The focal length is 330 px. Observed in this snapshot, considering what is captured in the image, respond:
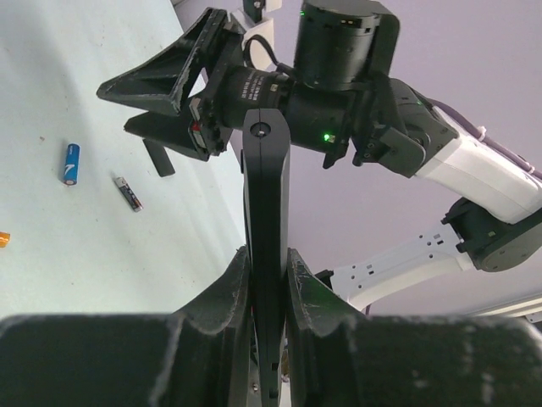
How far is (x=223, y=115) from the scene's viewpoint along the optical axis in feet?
0.94

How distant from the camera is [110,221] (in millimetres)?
330

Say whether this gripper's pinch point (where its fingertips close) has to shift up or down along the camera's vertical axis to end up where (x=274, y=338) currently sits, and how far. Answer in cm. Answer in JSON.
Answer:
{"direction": "down", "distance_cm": 3.1}

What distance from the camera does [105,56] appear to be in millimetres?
430

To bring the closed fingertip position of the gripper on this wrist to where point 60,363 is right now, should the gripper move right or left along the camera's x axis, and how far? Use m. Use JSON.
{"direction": "left", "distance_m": 0.018}

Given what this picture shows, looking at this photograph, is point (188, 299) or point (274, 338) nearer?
point (274, 338)

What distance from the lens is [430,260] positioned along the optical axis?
0.45 m

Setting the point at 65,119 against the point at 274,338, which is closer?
the point at 274,338

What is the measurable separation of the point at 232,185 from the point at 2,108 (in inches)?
18.27

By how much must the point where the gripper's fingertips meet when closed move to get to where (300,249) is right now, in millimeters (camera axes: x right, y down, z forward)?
(70, 95, 711)

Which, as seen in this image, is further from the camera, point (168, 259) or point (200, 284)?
point (200, 284)

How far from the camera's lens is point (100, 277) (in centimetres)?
29.3

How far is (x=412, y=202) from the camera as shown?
2.563 feet

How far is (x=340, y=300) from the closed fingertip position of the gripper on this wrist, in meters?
0.06

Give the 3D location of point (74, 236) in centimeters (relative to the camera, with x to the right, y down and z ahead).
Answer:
(-17.2, 2.6, 28.2)

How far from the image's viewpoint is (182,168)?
520 mm

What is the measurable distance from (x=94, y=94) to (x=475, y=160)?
1.367ft

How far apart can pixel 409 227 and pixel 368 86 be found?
0.60 m

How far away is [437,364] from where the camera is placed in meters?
0.03

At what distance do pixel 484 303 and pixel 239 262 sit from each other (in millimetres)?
859

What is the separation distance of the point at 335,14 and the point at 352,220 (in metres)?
0.64

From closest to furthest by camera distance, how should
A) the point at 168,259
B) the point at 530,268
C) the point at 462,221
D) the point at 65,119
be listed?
the point at 65,119 → the point at 168,259 → the point at 462,221 → the point at 530,268

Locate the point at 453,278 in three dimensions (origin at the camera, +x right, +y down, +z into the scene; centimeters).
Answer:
(43.0, 17.3, 78.7)

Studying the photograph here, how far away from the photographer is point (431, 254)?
0.45 metres

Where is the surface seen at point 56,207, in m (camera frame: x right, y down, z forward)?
(-0.183, 0.001, 0.276)

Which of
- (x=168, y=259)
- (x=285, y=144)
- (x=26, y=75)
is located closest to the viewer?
(x=285, y=144)

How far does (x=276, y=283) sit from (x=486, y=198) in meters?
0.34
